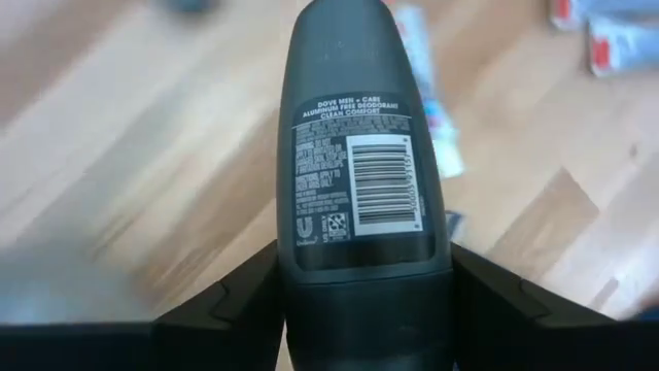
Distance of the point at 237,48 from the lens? 0.204m
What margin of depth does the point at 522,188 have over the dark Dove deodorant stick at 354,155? 0.167m
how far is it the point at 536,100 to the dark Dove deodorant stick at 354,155 0.226m
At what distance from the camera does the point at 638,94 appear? 0.252m
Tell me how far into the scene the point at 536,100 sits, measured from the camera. 0.239m
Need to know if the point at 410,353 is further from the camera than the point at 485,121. no
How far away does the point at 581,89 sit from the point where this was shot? 0.244m
